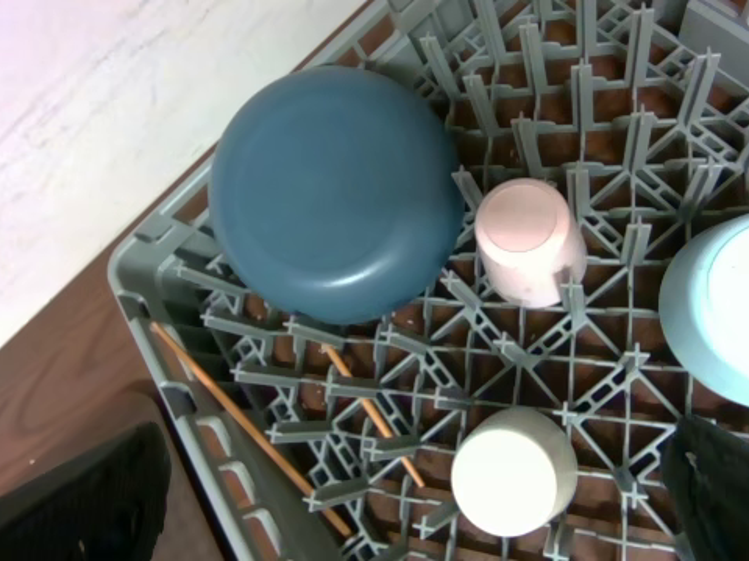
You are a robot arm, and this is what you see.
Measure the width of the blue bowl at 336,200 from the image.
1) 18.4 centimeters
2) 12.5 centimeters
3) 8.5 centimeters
1
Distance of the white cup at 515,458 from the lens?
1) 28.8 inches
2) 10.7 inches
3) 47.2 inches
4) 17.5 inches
2
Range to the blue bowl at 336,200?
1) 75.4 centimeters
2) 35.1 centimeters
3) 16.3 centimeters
2
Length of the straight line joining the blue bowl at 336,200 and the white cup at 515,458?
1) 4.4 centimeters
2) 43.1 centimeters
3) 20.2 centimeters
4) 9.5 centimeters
3
